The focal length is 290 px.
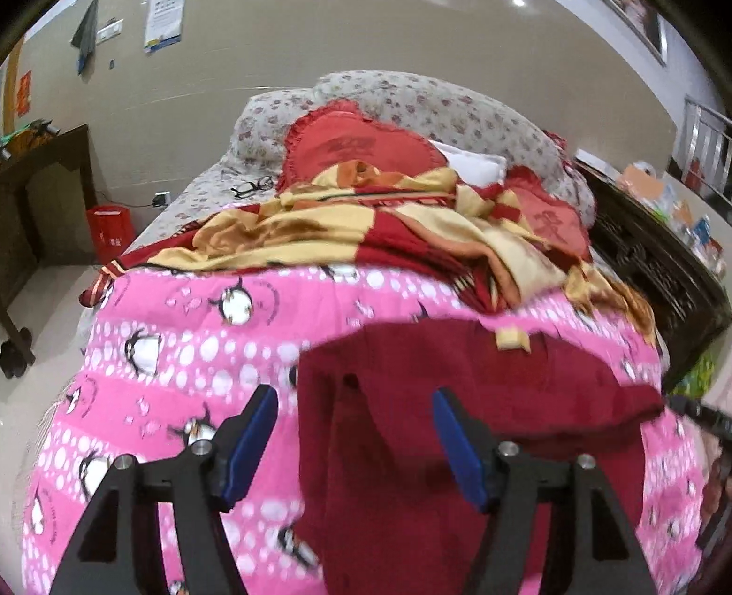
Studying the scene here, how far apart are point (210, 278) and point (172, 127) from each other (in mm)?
1117

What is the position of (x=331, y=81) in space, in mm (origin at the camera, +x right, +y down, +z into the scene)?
(-93, -644, 674)

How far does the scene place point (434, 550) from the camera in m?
0.141

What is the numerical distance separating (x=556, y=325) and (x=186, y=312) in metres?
0.437

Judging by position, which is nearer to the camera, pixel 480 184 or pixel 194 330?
pixel 194 330

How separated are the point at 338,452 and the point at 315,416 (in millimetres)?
31

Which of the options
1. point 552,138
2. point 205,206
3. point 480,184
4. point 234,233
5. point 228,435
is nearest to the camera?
point 228,435

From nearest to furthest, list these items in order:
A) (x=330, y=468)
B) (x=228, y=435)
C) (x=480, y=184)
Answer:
(x=228, y=435) < (x=330, y=468) < (x=480, y=184)

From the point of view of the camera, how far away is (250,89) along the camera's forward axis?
830 millimetres

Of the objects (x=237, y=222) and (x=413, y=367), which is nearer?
(x=413, y=367)

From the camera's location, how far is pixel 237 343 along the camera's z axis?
236 millimetres

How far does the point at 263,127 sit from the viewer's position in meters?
0.669

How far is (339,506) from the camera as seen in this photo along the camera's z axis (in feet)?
0.513

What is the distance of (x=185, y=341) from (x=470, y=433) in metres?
0.253

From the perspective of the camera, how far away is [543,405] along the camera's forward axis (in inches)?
9.46

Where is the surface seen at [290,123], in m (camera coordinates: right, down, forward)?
(-0.202, -0.487, 0.677)

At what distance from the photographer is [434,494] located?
170 mm

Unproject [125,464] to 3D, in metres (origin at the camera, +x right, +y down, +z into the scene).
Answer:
(-0.070, 0.048, 0.051)

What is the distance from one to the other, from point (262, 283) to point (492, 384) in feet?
0.795

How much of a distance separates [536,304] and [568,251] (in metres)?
0.146

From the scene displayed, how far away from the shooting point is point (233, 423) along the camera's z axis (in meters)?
0.081

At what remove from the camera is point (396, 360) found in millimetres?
235
